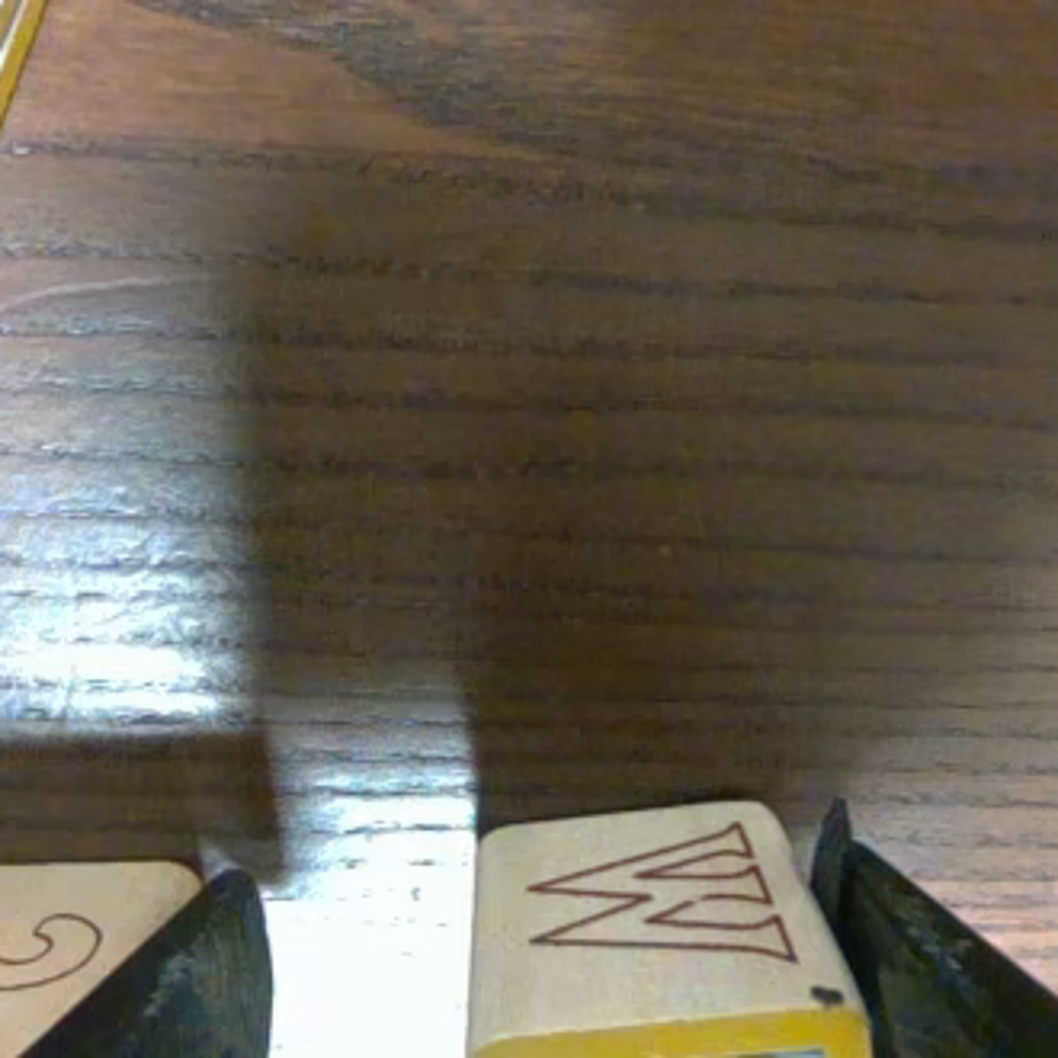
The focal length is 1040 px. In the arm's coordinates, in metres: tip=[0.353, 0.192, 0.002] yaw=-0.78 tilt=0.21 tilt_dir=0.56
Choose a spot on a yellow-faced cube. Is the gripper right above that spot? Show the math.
Yellow-faced cube: at (662, 960)
Going straight down, the gripper lands at: (517, 954)
Offset right in the image ≈ 0.011 m
Offset up in the image ≈ 0.007 m
Image right, in the arm's axes = (cos(yaw), sin(yaw)) = (cos(-0.78), sin(-0.78)) = (0.711, -0.703)
Image up, in the arm's axes = (-sin(yaw), cos(yaw)) = (0.703, 0.711)
Move = offset right × image right + offset up × image up = 0.011 × (0.711, -0.703) + 0.007 × (0.703, 0.711) = (0.013, -0.003) m
Goal = tip + move = (0.353, 0.192) + (0.013, -0.003) = (0.366, 0.189) m
Distance to move = √(0.013² + (-0.003)²) = 0.013 m
Lined up (within 0.02 m)? 0.013 < 0.02, so yes
